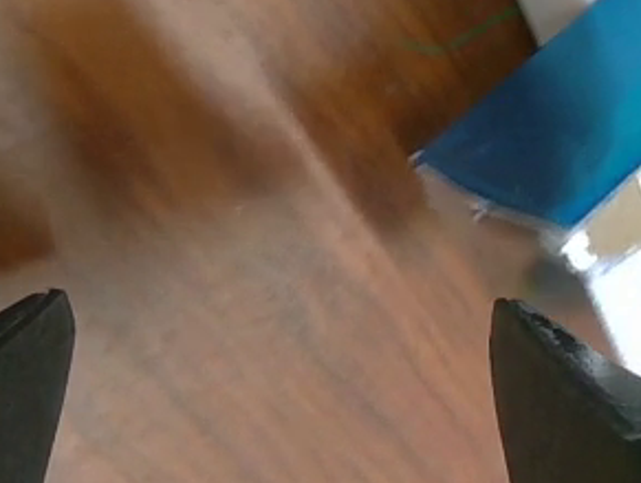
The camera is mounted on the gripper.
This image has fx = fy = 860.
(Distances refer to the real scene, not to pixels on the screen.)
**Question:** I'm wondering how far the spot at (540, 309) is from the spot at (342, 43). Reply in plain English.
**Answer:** I'd say 2.7 inches.

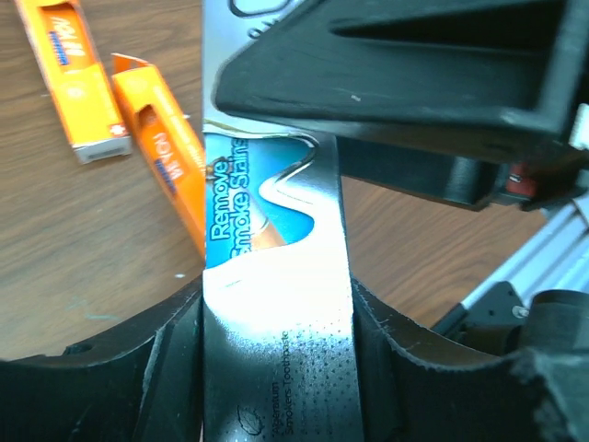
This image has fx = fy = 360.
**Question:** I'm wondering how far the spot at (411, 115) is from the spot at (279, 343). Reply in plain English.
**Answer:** I'd say 2.8 inches.

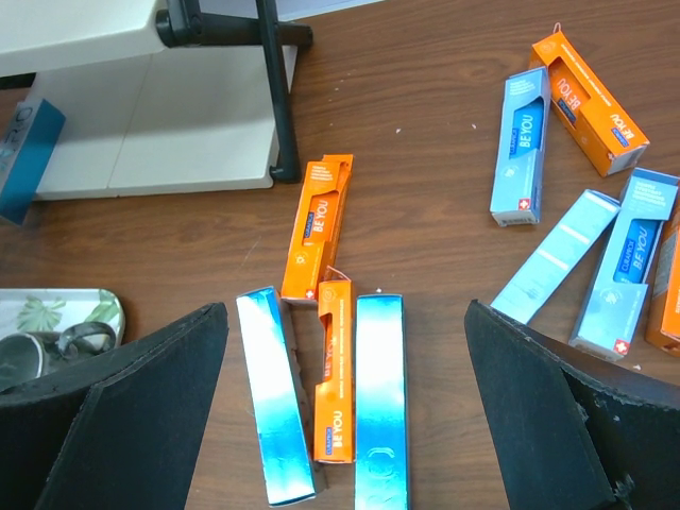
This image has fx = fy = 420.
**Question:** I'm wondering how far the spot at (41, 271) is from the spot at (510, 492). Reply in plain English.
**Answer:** I'd say 25.2 inches.

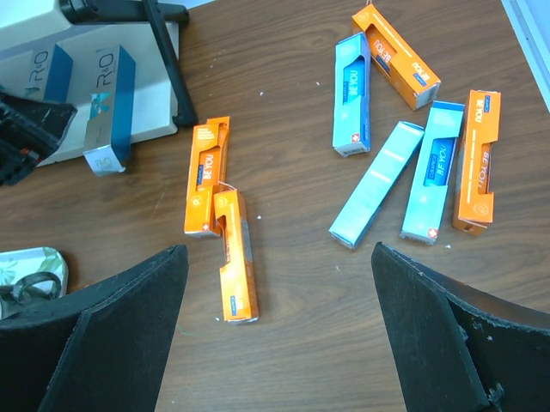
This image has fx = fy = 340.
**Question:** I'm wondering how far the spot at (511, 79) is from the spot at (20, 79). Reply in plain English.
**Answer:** I'd say 31.5 inches.

